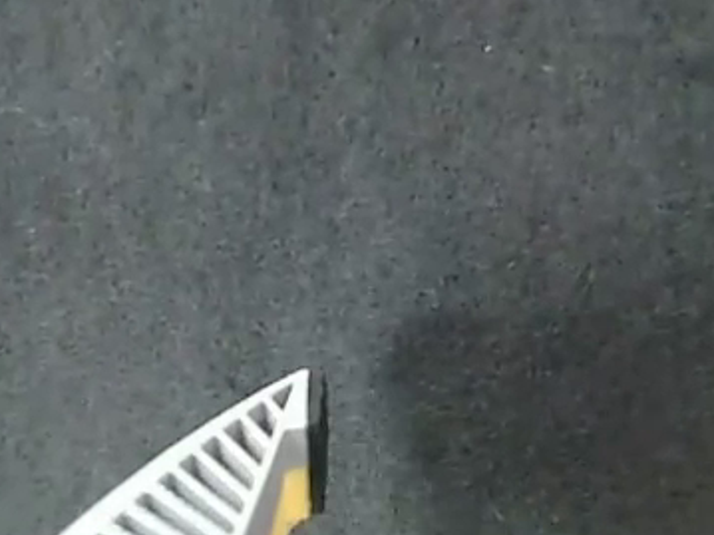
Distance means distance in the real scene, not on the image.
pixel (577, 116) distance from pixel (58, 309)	91 millimetres
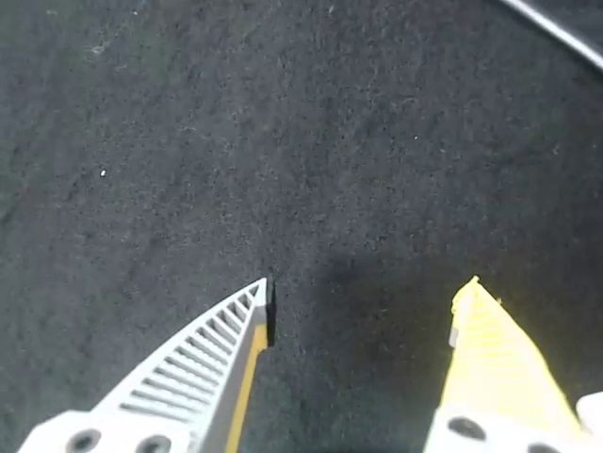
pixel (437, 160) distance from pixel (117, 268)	123 millimetres
